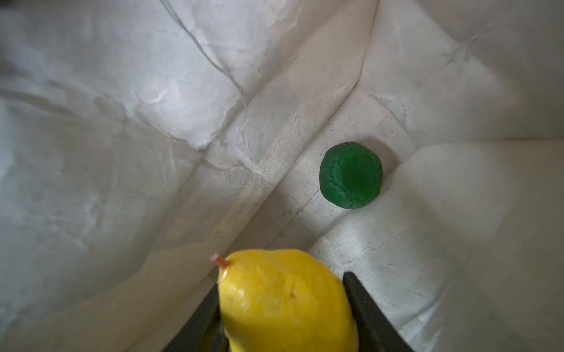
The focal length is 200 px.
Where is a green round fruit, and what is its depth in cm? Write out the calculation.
Location: (351, 175)
Endpoints: (351, 142), (351, 208)
Size in the image = 208 - 142 = 66 px
Real size ~ 6.5 cm
Distance from the camera = focal length * real size / size in the image = 200 * 6.5 / 66 = 19.7 cm
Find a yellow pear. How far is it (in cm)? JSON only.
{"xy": [285, 308], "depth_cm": 6.2}
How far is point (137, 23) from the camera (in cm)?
8.0
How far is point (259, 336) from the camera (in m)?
0.06
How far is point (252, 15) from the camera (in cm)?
9.6
